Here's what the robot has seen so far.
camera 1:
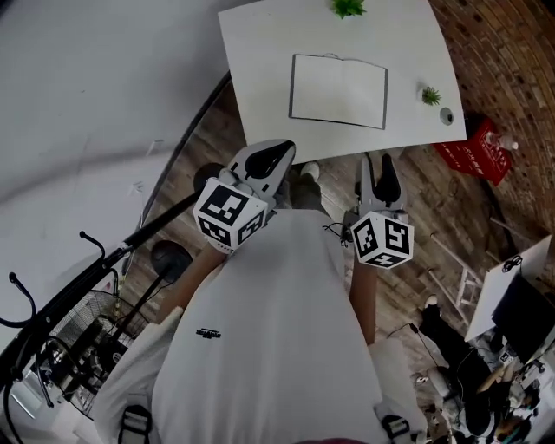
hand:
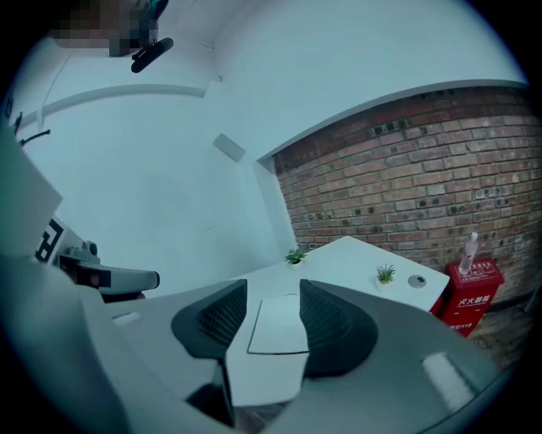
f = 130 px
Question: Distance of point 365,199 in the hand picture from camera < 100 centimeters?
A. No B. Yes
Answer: B. Yes

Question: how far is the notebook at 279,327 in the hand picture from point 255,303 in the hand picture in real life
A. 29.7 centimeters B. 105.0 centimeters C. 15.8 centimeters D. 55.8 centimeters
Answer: C. 15.8 centimeters

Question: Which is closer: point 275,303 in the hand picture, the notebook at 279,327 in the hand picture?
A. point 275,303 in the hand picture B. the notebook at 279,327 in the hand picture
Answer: B. the notebook at 279,327 in the hand picture

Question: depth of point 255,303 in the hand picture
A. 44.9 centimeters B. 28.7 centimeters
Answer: A. 44.9 centimeters

